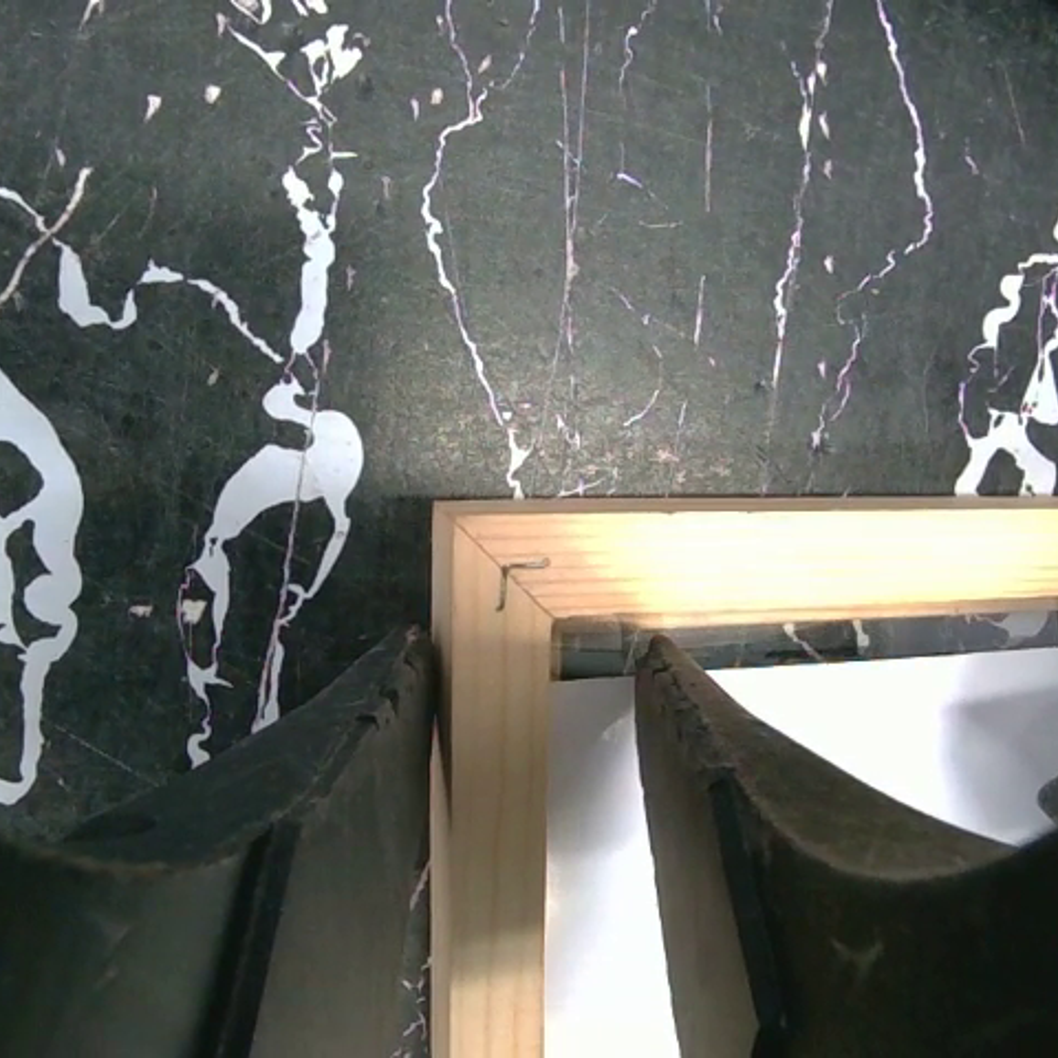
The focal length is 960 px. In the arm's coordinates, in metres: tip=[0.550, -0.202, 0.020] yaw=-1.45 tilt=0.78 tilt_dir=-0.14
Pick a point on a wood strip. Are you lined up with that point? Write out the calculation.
Wood strip: pixel (494, 640)
Spot straight below the gripper: (529, 651)
Error right in the picture ≈ -0.008 m
Error up in the picture ≈ 0.005 m
Picture right, in the arm's axes = (cos(yaw), sin(yaw)) = (cos(-1.45), sin(-1.45)) = (0.121, -0.993)
Picture up, in the arm's axes = (-sin(yaw), cos(yaw)) = (0.993, 0.121)
Move = error right × picture right + error up × picture up = -0.008 × (0.121, -0.993) + 0.005 × (0.993, 0.121) = (0.004, 0.009) m
Goal = tip + move = (0.550, -0.202) + (0.004, 0.009) = (0.554, -0.193) m
Length of the move = √(0.004² + 0.009²) = 0.010 m
Lined up (within 0.02 m)? 0.010 < 0.02, so yes
